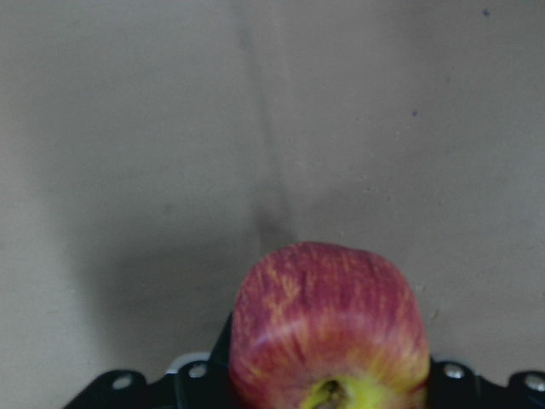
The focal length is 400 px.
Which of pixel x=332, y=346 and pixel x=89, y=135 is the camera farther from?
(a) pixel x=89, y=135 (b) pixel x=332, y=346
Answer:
a
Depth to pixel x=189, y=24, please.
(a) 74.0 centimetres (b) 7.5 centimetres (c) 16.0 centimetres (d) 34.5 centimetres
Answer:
c
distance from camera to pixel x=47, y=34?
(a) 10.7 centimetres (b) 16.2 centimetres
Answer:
b
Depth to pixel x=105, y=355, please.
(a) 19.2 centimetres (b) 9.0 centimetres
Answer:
a
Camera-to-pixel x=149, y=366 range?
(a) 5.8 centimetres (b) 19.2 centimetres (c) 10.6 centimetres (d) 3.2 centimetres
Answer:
b
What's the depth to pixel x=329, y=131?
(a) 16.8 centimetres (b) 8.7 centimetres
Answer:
a
